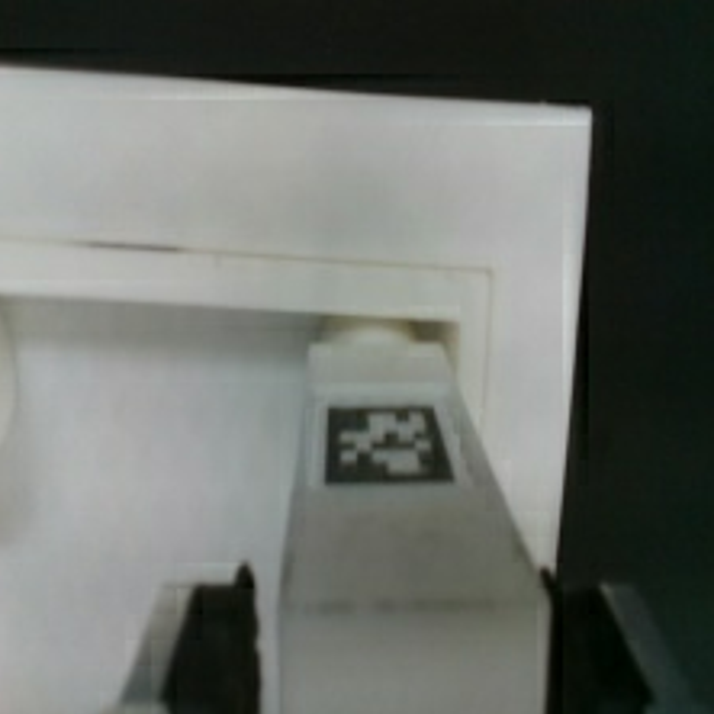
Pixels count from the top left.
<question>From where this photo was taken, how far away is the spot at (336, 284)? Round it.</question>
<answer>0.11 metres</answer>
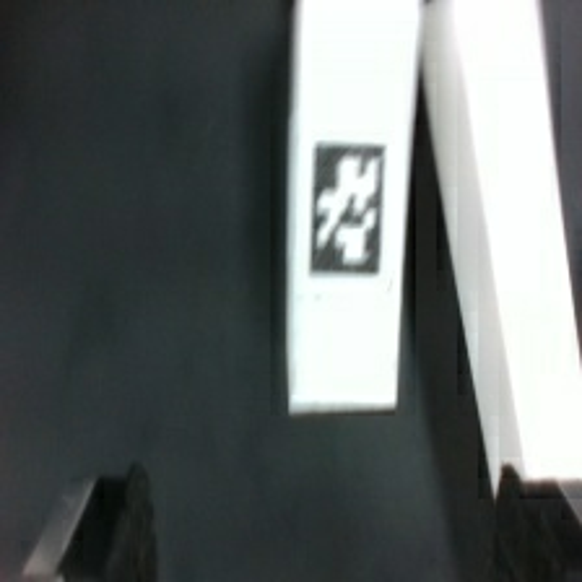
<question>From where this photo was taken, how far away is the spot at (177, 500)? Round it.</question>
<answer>0.15 metres</answer>
